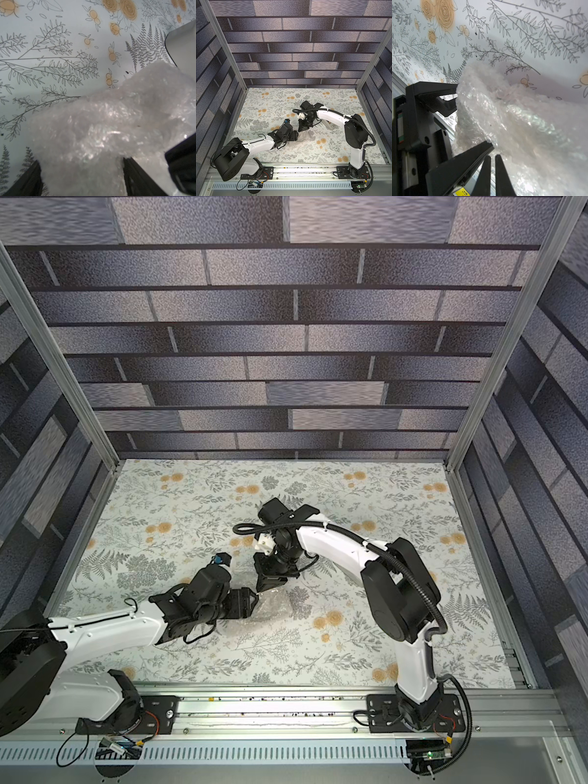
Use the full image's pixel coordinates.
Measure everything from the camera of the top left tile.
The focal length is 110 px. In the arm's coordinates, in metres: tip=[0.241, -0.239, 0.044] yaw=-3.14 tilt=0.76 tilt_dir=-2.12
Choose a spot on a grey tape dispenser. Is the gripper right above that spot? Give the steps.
Grey tape dispenser: pixel (186, 49)
Going straight down, the gripper lands at: (71, 151)
Gap right in the picture ≈ 0.213 m
Gap up in the picture ≈ 0.150 m
Picture right, in the arm's axes = (cos(yaw), sin(yaw)) = (cos(-3.14), sin(-3.14)) = (-1.000, -0.002)
Picture up, in the arm's axes = (-sin(yaw), cos(yaw)) = (0.002, -1.000)
Move = gap right * picture right + gap up * picture up = 0.213 * (-1.000, -0.002) + 0.150 * (0.002, -1.000) = (-0.213, -0.150) m
Goal = tip + move = (0.241, -0.239) + (-0.213, -0.150) = (0.028, -0.389) m
Distance to move = sqrt((-0.213)^2 + (-0.150)^2) = 0.261 m
Lined up (within 0.02 m)? 0.261 >= 0.02, so no
